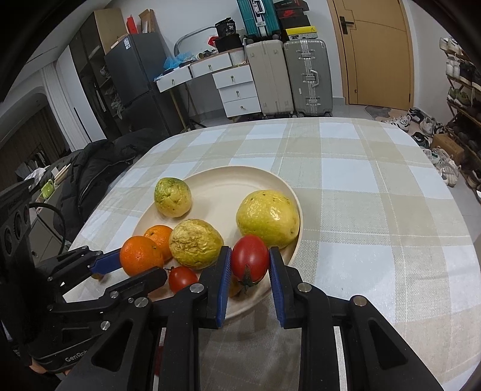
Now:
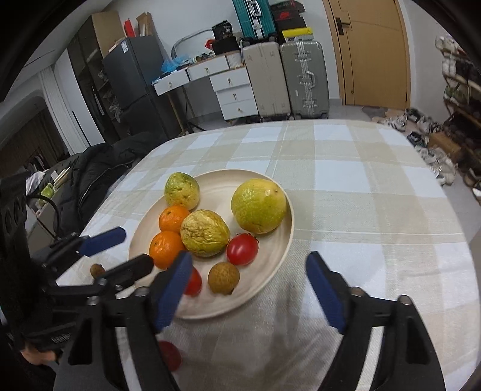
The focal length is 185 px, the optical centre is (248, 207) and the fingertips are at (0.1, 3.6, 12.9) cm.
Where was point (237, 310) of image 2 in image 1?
[240, 317]
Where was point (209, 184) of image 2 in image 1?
[212, 181]
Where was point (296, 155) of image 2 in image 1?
[302, 152]
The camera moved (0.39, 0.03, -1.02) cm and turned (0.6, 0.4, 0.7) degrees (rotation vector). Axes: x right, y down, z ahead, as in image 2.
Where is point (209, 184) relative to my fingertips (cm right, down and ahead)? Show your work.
Same point in image 1: (212, 181)
Lens distortion: small
Without the rotation = (212, 181) rotated by (-0.6, -0.4, -0.7) degrees = (210, 183)
Parallax in x = 210 - 209 = 1 px, too small to triangulate
Estimated depth: about 26.8 cm
Right of the camera: about -5.8 cm
Down from the camera: about -3.5 cm
From the fingertips = (right, down, depth) - fingertips = (-5.8, -3.5, 26.8) - (0.1, 3.6, 12.9) = (-5.9, -7.1, 13.9) cm
Between the fingers? no
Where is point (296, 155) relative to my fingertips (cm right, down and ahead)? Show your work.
Same point in image 1: (302, 152)
Lens distortion: small
Without the rotation = (302, 152) rotated by (-0.6, -0.4, -0.7) degrees = (300, 154)
Parallax in x = 300 - 296 = 4 px, too small to triangulate
Estimated depth: about 29.7 cm
Right of the camera: about 8.0 cm
Down from the camera: about -9.0 cm
From the fingertips = (right, down, depth) - fingertips = (8.0, -9.0, 29.7) - (0.1, 3.6, 12.9) = (7.9, -12.6, 16.8) cm
Between the fingers? no
